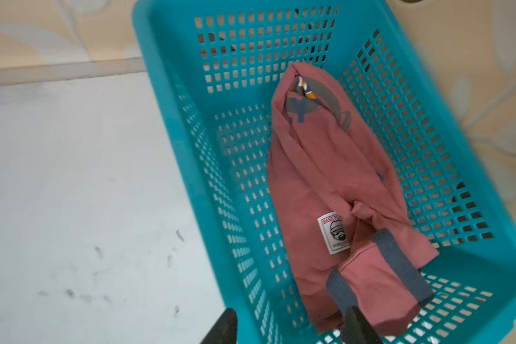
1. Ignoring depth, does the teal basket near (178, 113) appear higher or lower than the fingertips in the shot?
higher
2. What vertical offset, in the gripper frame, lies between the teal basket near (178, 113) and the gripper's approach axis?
6.3 centimeters up
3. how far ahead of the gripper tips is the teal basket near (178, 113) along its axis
around 11.0 centimeters
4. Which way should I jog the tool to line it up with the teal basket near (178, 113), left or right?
left
